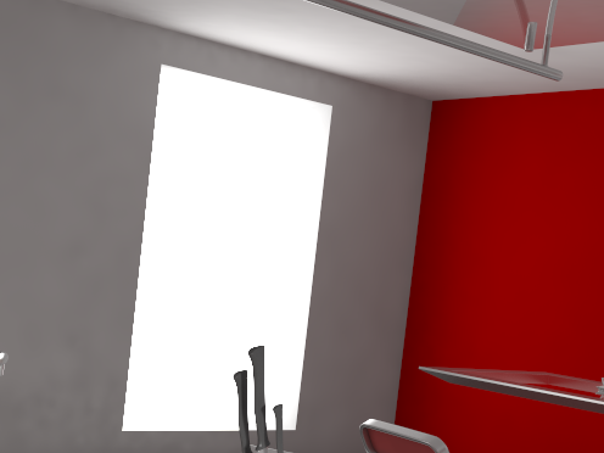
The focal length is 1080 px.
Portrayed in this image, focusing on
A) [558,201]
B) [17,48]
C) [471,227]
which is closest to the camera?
[17,48]

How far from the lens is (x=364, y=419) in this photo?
7.32 meters

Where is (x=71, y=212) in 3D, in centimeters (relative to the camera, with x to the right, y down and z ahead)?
(-125, -8, 585)

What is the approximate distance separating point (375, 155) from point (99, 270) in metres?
2.20

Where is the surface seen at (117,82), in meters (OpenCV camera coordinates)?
(-1.02, -0.79, 6.01)

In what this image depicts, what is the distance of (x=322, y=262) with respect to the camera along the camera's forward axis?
276 inches

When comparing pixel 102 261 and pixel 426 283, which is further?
pixel 426 283

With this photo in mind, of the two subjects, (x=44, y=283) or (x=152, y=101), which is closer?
(x=44, y=283)

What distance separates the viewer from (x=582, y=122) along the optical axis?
6625 mm

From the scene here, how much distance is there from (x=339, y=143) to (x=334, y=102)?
10.1 inches

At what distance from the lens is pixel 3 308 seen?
5.61 meters

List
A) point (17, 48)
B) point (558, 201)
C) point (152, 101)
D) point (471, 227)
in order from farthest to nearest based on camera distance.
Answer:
point (471, 227), point (558, 201), point (152, 101), point (17, 48)

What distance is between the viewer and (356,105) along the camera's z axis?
7148mm

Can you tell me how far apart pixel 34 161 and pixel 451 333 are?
119 inches

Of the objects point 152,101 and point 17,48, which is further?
point 152,101

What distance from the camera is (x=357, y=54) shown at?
6.33 meters

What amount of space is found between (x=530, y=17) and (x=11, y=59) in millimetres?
4741

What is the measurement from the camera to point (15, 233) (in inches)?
222

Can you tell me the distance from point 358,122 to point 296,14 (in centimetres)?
174

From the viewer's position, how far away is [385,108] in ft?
24.0

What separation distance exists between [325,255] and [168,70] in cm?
159

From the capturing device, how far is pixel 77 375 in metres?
5.90

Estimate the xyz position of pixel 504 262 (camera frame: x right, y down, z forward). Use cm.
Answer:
(129, 23, 694)
